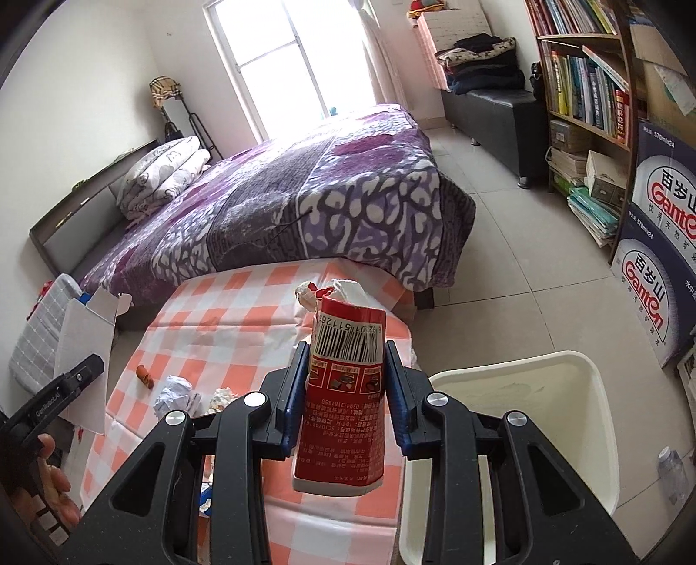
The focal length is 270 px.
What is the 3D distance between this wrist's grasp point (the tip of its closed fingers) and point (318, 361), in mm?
36

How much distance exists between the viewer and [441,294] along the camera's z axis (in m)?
0.69

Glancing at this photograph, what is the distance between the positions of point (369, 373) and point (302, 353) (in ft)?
0.10

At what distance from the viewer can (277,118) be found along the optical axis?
2.24 m

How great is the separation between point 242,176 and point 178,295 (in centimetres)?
58.7

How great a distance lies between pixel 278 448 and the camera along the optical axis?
62 mm

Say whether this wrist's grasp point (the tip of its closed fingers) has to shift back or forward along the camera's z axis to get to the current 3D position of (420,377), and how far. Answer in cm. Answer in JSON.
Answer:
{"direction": "back", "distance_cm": 3.7}

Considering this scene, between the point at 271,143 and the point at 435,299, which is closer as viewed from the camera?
the point at 435,299

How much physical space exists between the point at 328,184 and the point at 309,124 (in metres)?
2.25

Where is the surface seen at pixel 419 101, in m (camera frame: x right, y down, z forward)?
(0.628, -1.597, 1.886)

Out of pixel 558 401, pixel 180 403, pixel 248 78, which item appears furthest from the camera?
pixel 248 78

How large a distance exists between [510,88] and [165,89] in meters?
2.89

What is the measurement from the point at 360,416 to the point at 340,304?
0.04 m

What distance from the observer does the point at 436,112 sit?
6.362ft

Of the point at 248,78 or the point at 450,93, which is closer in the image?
the point at 450,93

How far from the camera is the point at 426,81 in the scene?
68.70 inches

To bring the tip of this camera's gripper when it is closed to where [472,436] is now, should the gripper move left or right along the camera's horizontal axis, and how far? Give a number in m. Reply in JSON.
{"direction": "right", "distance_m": 0.033}

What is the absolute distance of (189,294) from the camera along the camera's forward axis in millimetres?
563

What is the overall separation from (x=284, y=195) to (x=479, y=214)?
723 millimetres

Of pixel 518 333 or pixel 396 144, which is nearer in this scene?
pixel 518 333

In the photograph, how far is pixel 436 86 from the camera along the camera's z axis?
166.7 centimetres

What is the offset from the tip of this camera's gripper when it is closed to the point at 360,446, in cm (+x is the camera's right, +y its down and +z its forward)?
(0.3, 2.4, -4.2)

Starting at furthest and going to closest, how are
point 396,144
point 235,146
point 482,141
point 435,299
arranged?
point 235,146
point 482,141
point 435,299
point 396,144

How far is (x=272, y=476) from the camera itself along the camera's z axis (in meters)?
0.23

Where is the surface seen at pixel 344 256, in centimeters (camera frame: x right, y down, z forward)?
(-0.7, -5.3, 52.4)

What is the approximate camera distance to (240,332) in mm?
402

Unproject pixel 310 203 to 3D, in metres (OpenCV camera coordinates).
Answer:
(-0.073, -0.158, 0.510)
